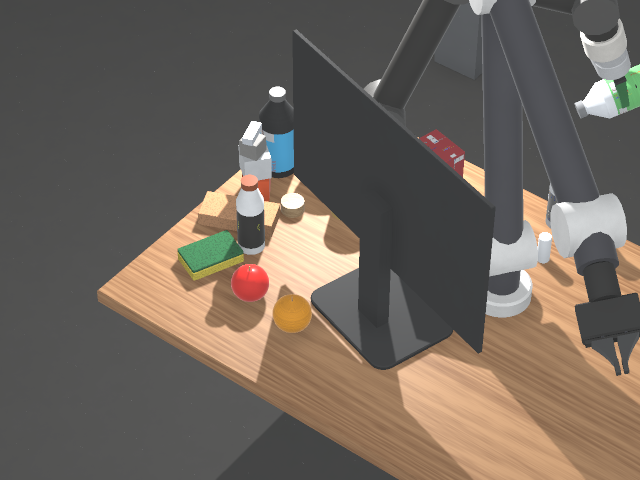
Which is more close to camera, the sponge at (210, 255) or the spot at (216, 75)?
The sponge at (210, 255).
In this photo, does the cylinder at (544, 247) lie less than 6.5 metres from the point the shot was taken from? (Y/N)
Y.
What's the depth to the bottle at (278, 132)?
Roughly 3.37 metres.
